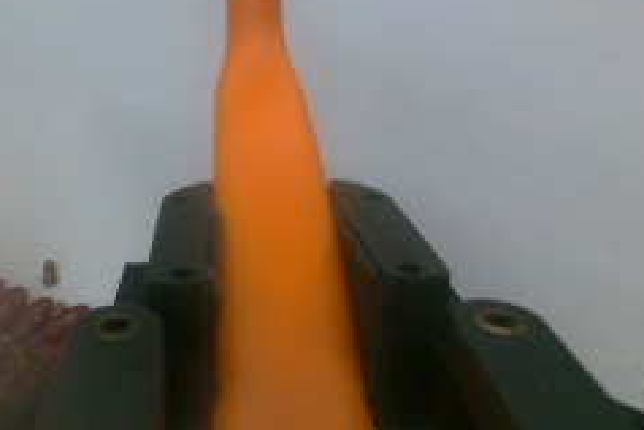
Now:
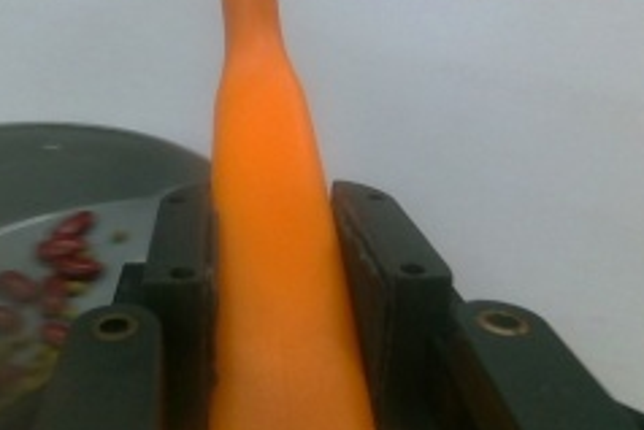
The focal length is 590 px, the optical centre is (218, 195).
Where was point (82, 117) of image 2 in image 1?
out of view
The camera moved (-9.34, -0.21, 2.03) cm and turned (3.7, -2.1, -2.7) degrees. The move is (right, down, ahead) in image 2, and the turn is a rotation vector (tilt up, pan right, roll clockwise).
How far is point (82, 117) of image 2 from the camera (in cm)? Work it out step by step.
In image 1: out of view, so can't triangulate
Estimated depth ≈ 25.9 cm
